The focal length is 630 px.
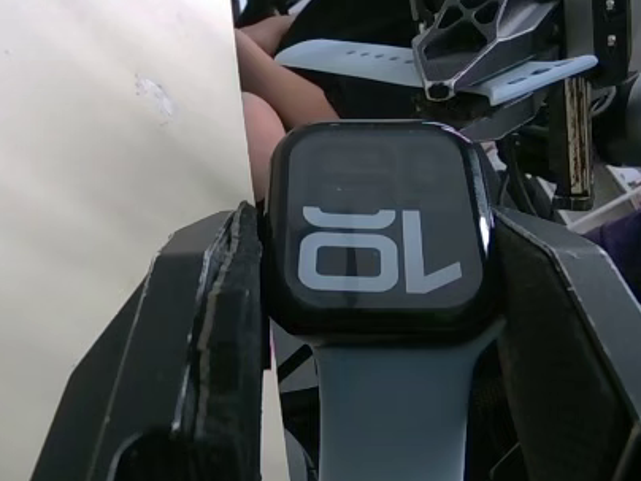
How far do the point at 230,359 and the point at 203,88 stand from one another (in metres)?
0.32

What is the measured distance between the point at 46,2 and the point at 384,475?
258 millimetres

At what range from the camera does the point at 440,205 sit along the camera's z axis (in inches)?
3.63

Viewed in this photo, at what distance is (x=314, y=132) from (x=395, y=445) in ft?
0.16

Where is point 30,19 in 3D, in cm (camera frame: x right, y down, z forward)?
(-12.0, -9.1, 24.9)

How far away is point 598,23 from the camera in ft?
0.56

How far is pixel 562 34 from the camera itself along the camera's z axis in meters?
0.17

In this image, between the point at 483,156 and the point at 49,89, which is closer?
the point at 483,156

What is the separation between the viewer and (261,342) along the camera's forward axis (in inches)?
3.24

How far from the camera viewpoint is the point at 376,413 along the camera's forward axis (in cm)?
9.0

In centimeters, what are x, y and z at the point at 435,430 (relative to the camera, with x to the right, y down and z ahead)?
(1.6, 2.7, 9.0)

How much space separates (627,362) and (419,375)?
0.03 m

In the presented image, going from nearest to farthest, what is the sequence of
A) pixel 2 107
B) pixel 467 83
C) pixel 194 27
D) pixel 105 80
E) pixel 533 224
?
1. pixel 533 224
2. pixel 467 83
3. pixel 2 107
4. pixel 105 80
5. pixel 194 27

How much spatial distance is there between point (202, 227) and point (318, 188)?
1.9 centimetres

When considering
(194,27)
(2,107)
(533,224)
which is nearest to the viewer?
(533,224)

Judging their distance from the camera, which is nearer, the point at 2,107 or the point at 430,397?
the point at 430,397

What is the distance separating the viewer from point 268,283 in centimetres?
8.8

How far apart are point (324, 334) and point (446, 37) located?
0.311 ft

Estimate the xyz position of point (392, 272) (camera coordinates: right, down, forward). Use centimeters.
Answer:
(1.0, 0.4, 8.6)

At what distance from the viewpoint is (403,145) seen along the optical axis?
0.10 metres

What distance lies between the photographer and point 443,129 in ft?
0.34

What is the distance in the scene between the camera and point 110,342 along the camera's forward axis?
0.219 feet
